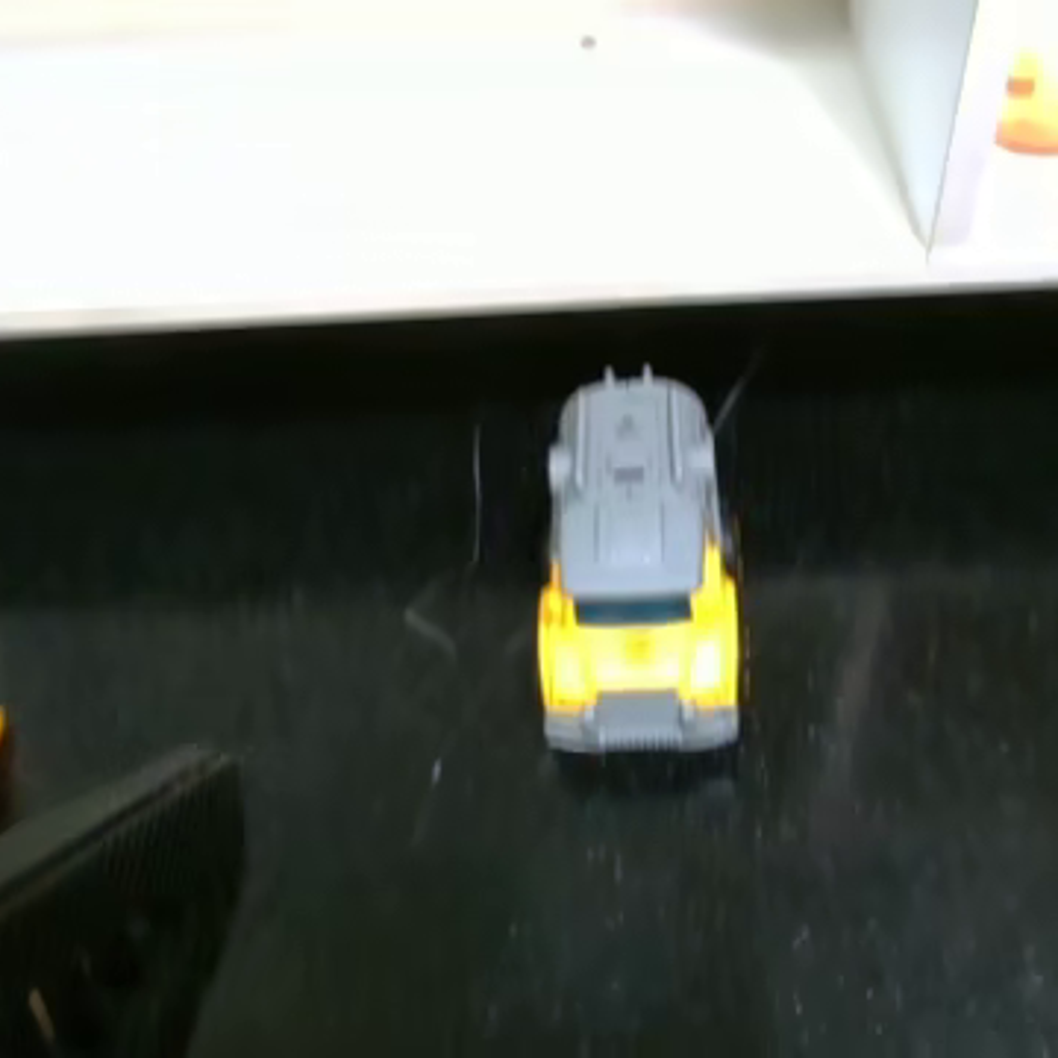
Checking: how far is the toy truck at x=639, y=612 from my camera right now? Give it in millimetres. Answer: approx. 262 mm
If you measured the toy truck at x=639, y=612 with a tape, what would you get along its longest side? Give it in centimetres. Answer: approx. 11.2 cm
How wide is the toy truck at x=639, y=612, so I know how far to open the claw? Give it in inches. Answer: approx. 2.1 in
